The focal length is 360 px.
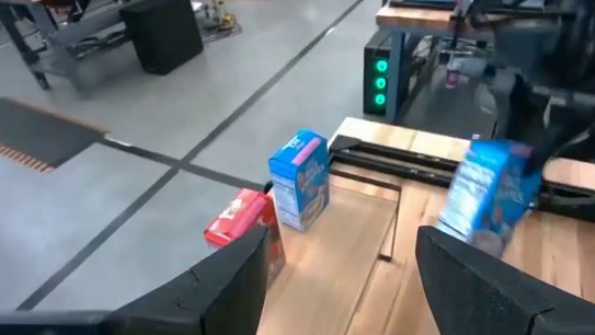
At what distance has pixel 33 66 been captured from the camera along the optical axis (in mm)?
3254

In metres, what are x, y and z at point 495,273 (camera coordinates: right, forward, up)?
(0.041, 0.071, -0.022)

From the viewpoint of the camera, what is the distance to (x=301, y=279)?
1.451 ft

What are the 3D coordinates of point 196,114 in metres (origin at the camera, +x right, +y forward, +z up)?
(-0.763, 2.753, 0.401)

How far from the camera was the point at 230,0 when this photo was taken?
494.6 cm

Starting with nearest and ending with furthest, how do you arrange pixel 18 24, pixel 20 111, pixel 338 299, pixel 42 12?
pixel 338 299, pixel 42 12, pixel 20 111, pixel 18 24

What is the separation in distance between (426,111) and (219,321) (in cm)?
236.6

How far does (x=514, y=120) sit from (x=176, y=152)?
90.38 inches

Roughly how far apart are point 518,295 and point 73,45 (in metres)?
3.771

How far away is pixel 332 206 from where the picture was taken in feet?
1.745

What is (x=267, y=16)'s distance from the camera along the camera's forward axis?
14.078 ft

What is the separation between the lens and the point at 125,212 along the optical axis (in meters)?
2.017

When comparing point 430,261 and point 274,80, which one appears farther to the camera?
point 274,80

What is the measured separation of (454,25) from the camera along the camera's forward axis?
150.0cm

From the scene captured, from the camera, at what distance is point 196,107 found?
111.26 inches

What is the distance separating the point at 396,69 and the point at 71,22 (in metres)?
2.845

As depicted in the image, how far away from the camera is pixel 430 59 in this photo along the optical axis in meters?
2.642

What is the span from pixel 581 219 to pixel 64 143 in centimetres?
295.2

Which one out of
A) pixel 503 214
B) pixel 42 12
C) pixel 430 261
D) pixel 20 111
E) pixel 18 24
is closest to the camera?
pixel 430 261

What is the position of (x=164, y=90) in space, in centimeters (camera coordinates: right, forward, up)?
(-112.7, 310.3, 65.6)

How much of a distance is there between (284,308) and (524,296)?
1.271 feet

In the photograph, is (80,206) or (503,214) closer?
(503,214)

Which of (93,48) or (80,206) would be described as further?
(93,48)
